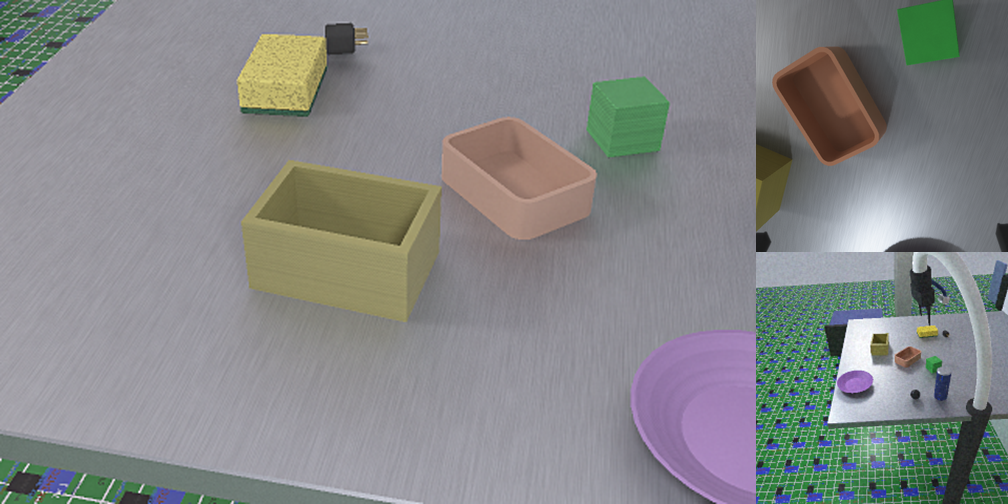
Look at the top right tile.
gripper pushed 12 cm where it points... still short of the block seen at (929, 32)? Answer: yes
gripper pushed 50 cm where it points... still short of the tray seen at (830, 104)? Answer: no
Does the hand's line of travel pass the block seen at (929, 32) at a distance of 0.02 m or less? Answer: no
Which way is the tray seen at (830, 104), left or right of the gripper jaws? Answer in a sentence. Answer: The tray seen at (830, 104) lies to the gripper's left.
